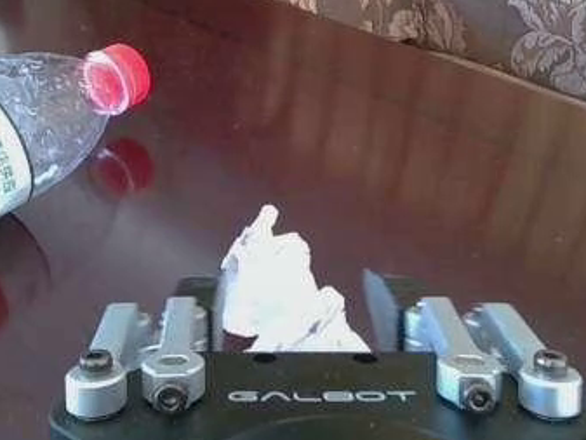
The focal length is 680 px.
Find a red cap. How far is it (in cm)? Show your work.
Pixel: (117, 72)
Edges: (103, 49), (129, 106)
Span in pixels = √((129 - 103)² + (106 - 49)²) = 63 px
Real span ≈ 3.1 cm
Depth = focal length × real span / span in pixels = 680 × 3.1 / 63 = 33.5 cm
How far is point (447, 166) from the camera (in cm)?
35.1
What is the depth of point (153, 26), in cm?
47.6
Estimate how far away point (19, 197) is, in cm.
28.1
